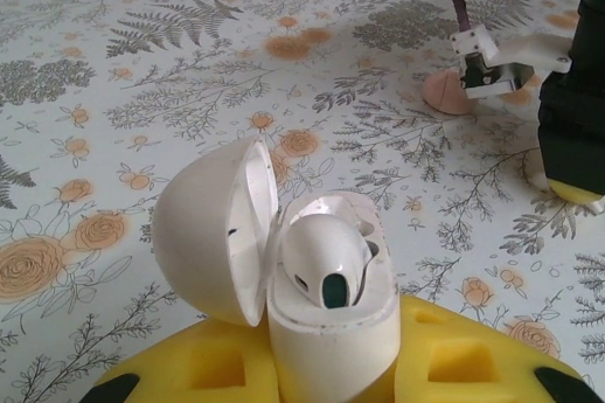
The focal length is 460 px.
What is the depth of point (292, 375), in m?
0.067
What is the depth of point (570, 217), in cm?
31.8
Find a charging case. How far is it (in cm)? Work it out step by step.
Location: (221, 223)
Endpoints: (192, 162), (393, 369)
Size in pixels = sqrt((393 - 192)^2 + (369 - 162)^2) = 289 px
Physical size ≈ 4.7 cm
Distance = focal length * physical size / size in pixels = 460 * 4.7 / 289 = 7.5 cm
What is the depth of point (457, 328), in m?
0.073
